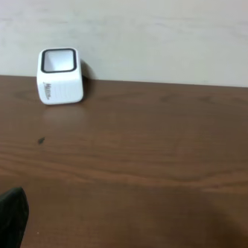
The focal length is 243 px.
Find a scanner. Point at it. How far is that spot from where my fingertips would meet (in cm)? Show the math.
Where the fingertips would meet: at (144, 206), depth ≈ 9.5 cm
Scanner: at (61, 75), depth ≈ 46.6 cm
Ahead = object depth - fingertip depth = 46.6 - 9.5 = 37.1 cm
Right of the fingertips ≈ -16.0 cm
Down from the fingertips ≈ -11.7 cm
Distance = √(ahead² + right² + down²) = √(37.1² + (-16.0)² + (-11.7)²) = 42.1 cm
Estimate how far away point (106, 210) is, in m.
0.284
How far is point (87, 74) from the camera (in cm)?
60.1
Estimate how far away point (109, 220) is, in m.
0.272
